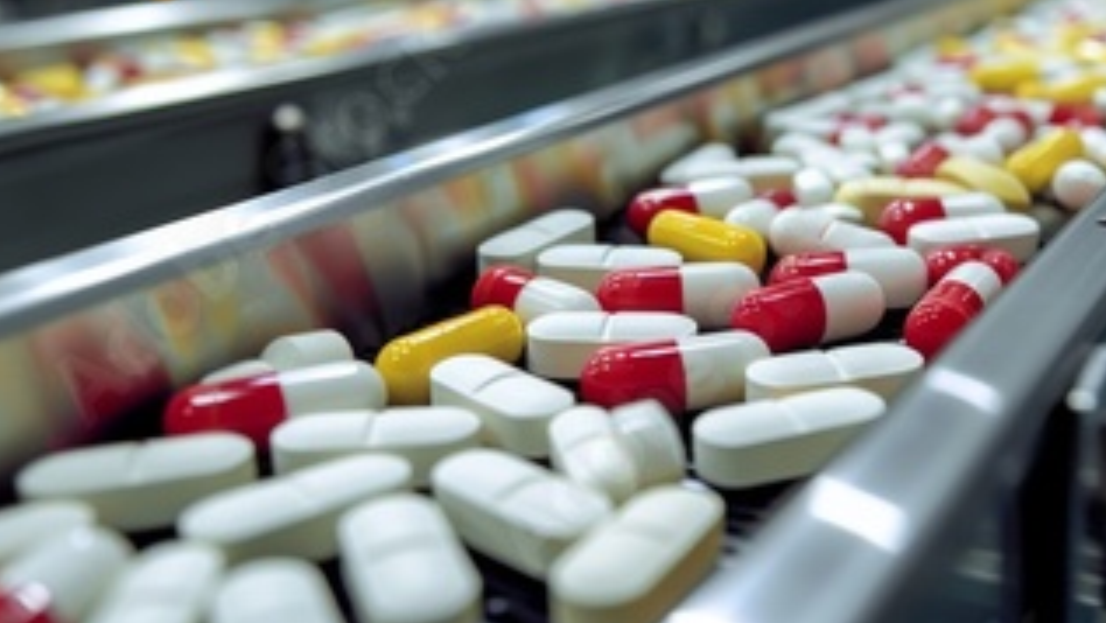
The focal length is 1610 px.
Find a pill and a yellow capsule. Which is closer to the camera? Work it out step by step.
Pill: at (141, 477), depth: about 12.0 cm
Yellow capsule: at (446, 344), depth: about 14.5 cm
Comparison: 12.0 < 14.5
Closer to the camera: pill
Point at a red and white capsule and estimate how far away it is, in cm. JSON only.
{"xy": [274, 400], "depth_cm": 13.3}
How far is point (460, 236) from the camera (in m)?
0.17
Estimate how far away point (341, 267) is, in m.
0.15
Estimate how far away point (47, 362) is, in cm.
12.7
